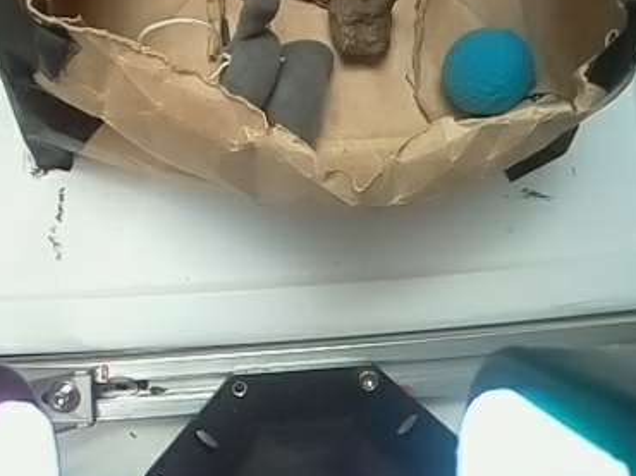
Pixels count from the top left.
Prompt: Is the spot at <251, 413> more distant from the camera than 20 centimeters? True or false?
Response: True

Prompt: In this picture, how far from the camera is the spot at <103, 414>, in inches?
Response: Somewhere near 10.5 inches.

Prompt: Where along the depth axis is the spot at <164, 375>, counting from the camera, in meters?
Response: 0.272 meters or so.

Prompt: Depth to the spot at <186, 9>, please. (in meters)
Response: That's 0.272 meters.

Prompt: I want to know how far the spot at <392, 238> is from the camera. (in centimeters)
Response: 28.8 centimeters from the camera.

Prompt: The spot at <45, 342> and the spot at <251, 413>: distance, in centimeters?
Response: Straight line: 10.7 centimeters.

